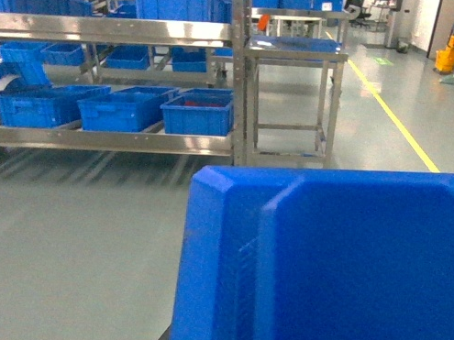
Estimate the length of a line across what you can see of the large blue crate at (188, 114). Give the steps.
Physical size ≈ 35.8 cm
Opposite edges: (163, 114), (232, 114)
Size in pixels = 232 − 163 = 69 px
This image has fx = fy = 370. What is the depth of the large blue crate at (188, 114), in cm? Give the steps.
Distance = focal length × physical size ÷ size in pixels = 370 × 35.8 ÷ 69 = 192.0 cm
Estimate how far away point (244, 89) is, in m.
2.010
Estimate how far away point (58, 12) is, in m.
2.026
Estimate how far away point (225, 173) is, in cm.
7.5
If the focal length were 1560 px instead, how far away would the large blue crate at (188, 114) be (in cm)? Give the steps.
Distance = focal length × physical size ÷ size in pixels = 1560 × 35.8 ÷ 69 = 809.4 cm
